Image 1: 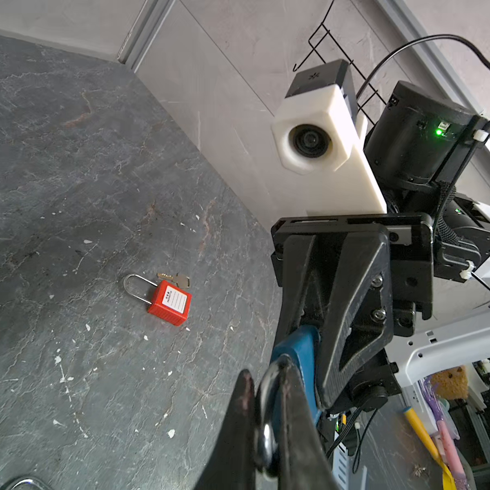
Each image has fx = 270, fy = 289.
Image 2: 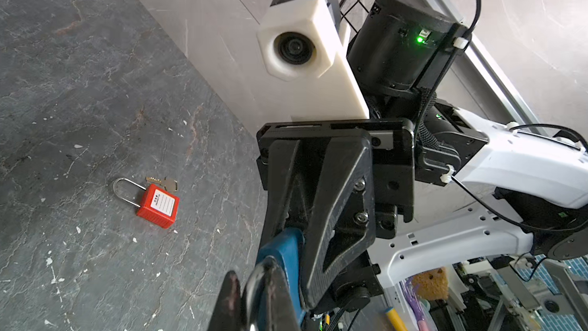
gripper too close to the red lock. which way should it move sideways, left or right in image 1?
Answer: right
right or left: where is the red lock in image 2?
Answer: left
